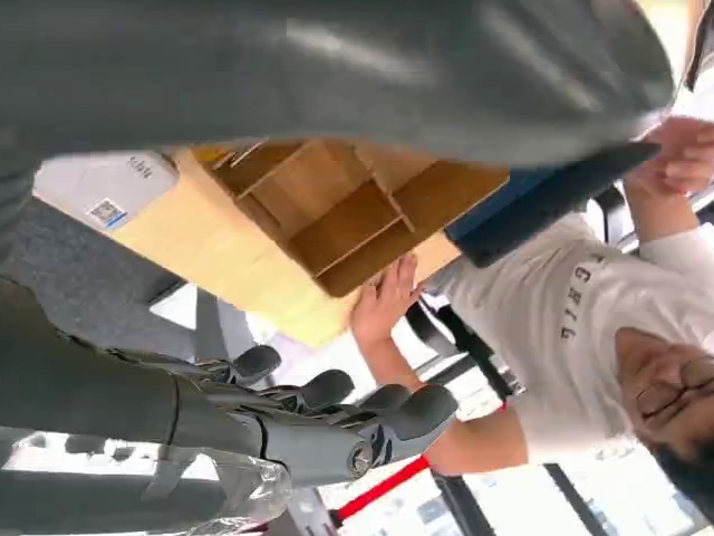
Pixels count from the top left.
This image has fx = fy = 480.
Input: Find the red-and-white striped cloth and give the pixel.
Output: Not in view
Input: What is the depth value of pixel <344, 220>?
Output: Around 0.454 m
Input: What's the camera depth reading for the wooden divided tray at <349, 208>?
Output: Around 0.459 m
